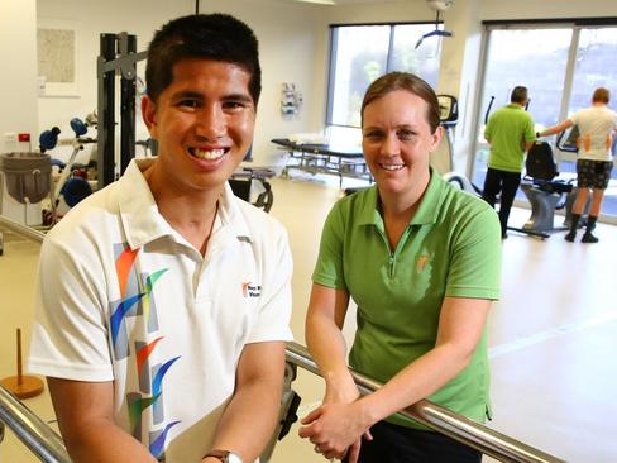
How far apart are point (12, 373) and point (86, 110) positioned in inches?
272

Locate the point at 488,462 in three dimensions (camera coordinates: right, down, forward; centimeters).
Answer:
(80, 103, 293)

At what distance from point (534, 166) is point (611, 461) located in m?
5.22

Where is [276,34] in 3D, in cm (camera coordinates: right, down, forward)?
(-59, -356, 1174)

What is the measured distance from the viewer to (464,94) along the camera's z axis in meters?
9.92

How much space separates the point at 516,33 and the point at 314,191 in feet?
12.5

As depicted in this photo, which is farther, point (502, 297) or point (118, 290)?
point (502, 297)

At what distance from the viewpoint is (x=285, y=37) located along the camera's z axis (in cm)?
1191

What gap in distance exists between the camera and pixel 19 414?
129cm

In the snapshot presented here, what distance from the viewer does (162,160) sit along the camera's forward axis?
1084 mm

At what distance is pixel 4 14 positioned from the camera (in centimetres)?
562

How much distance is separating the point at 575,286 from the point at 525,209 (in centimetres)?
414

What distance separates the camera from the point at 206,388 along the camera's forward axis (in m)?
1.12

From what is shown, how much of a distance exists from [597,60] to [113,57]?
7147 mm

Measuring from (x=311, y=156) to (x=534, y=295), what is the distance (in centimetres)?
687

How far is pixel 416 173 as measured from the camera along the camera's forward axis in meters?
1.55

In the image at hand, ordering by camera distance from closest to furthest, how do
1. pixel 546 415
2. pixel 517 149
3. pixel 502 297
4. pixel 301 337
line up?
pixel 546 415 → pixel 301 337 → pixel 502 297 → pixel 517 149

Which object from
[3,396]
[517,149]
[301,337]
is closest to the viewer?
[3,396]

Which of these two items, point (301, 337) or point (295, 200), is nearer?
point (301, 337)

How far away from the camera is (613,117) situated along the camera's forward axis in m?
7.47

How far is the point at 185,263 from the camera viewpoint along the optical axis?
1081 millimetres

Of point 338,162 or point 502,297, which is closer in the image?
point 502,297

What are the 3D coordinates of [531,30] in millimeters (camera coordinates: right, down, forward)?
(3249, -2923, 9625)
